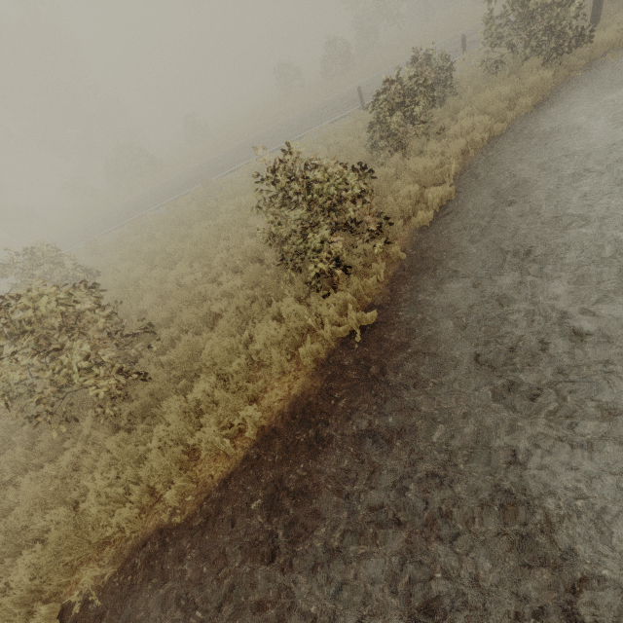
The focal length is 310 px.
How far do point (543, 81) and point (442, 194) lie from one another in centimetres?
537

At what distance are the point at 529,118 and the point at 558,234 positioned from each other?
5492 mm

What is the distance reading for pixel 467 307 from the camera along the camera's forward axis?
4805 millimetres

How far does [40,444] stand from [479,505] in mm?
7052

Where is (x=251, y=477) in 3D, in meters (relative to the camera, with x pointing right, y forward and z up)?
(-0.80, 4.14, -2.21)

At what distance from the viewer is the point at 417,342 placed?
15.4 ft

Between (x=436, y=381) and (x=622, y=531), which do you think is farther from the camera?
(x=436, y=381)

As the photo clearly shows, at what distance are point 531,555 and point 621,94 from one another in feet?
34.6

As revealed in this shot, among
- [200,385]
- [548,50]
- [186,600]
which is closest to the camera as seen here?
[186,600]

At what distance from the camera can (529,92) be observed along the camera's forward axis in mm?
8859

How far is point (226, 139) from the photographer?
25375mm

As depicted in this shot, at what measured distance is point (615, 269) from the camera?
4352mm

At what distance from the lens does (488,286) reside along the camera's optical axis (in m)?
4.94

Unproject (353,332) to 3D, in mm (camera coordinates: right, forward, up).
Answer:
(721, 5305, -356)

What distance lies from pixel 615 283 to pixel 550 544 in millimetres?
3471

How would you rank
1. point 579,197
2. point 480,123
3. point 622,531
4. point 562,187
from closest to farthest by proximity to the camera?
point 622,531, point 579,197, point 562,187, point 480,123

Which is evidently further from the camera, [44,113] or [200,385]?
[44,113]

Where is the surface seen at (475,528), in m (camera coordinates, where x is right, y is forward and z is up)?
(1.56, 2.96, -2.06)

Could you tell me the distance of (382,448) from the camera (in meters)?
3.79

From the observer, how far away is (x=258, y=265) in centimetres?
774

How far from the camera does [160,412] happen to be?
207 inches

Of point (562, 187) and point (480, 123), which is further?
point (480, 123)
